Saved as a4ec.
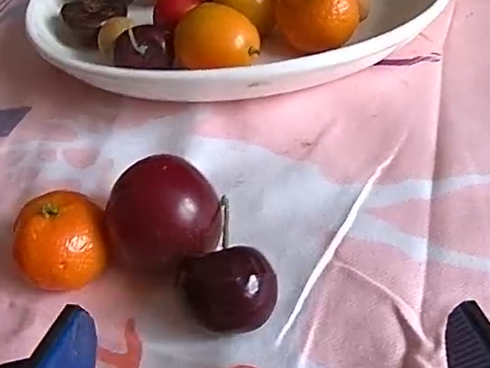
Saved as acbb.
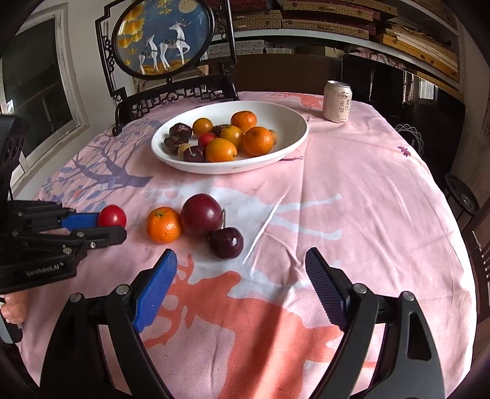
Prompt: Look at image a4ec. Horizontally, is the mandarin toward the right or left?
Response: left

